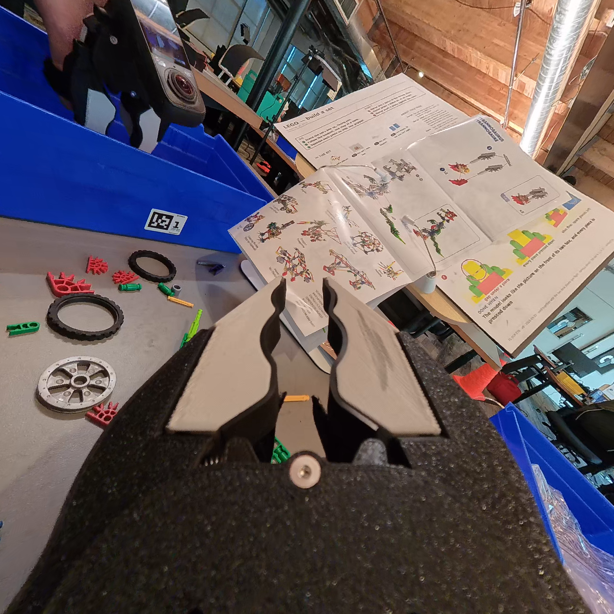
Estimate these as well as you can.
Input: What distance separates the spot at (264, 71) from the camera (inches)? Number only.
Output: 37.6
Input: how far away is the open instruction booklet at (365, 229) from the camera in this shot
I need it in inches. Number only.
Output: 11.5
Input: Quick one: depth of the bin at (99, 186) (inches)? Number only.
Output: 9.1
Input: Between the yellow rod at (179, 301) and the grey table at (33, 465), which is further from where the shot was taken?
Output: yellow rod
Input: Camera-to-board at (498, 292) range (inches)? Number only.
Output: 11.7
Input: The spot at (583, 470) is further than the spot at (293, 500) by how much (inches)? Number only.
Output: 102.3
